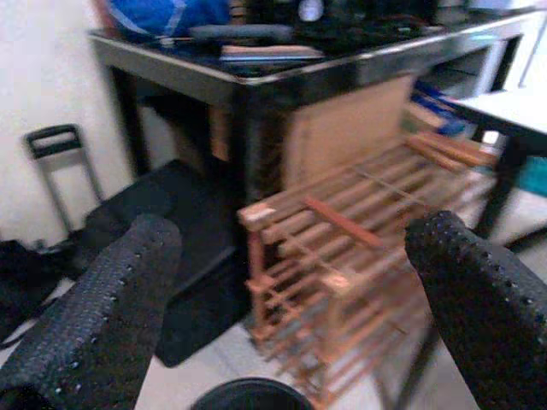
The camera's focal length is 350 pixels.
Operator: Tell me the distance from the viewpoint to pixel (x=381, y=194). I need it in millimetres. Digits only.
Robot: 664
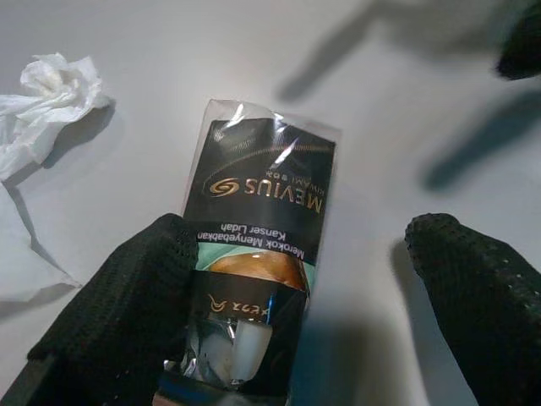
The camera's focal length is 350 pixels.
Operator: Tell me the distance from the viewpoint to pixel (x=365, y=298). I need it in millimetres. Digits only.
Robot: 110
